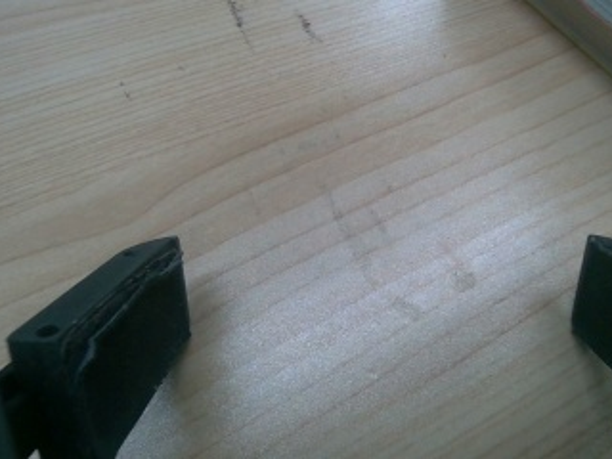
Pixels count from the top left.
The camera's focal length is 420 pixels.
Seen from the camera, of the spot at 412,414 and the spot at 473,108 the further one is the spot at 473,108.
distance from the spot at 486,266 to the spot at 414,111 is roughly 0.05m
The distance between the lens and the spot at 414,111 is 0.12m.
